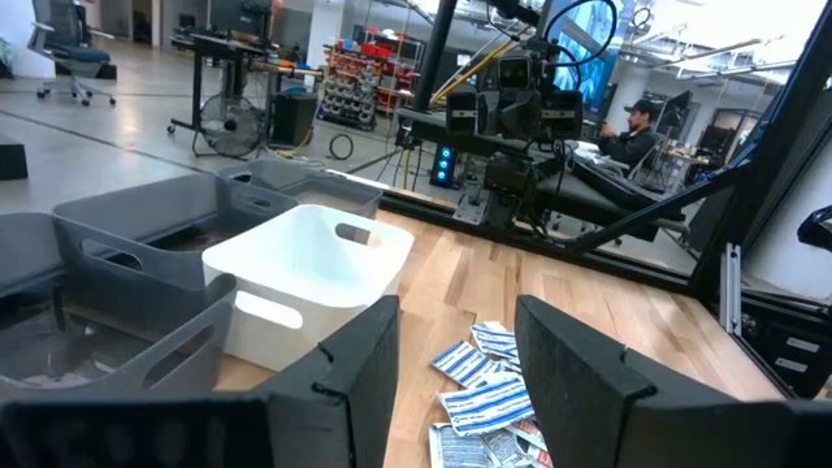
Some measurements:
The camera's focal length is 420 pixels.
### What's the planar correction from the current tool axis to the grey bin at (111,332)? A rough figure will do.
Left by 25 cm; down by 12 cm.

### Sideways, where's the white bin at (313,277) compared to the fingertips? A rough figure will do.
Left by 12 cm.

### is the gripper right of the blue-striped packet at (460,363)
No.

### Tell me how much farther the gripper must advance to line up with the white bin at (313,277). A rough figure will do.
32 cm.

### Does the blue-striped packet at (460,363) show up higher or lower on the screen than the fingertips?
Lower.

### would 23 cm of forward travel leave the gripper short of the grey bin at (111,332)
No.

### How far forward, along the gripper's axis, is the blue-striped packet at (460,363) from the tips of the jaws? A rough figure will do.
21 cm.

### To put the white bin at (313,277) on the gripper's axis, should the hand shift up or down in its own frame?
Down.

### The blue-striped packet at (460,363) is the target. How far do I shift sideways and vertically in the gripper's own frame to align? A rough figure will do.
Right by 3 cm; down by 17 cm.

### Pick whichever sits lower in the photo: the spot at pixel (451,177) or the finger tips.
The finger tips.

